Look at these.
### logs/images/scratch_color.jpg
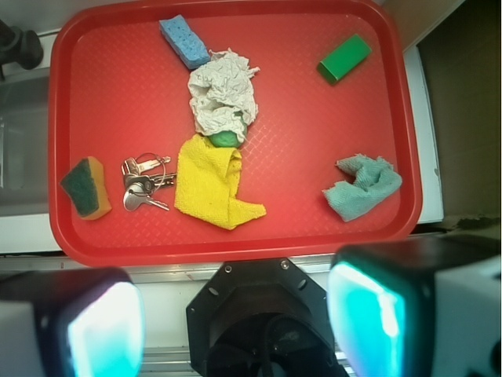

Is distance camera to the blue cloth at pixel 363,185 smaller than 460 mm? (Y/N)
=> Y
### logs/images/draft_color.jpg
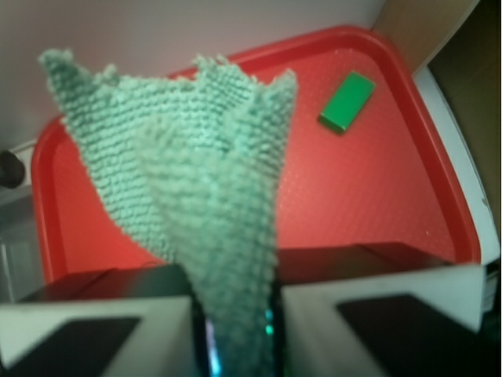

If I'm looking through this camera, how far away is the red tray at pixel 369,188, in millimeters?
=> 250
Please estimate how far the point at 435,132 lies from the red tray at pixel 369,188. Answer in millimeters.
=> 83
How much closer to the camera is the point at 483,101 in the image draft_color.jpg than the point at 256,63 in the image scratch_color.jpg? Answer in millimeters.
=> 80
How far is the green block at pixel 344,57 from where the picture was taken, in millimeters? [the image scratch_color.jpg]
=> 292
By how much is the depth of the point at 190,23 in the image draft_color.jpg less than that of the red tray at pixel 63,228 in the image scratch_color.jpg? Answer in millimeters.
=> 41
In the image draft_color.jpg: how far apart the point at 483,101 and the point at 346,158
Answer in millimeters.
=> 139
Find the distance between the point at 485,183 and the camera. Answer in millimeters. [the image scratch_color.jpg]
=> 241
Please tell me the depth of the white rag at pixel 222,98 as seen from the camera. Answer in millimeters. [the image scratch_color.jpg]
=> 270
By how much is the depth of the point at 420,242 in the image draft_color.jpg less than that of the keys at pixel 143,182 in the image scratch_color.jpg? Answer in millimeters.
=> 46
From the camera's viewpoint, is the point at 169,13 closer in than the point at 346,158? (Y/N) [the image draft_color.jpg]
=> Y
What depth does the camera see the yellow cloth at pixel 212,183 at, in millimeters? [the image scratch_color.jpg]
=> 275
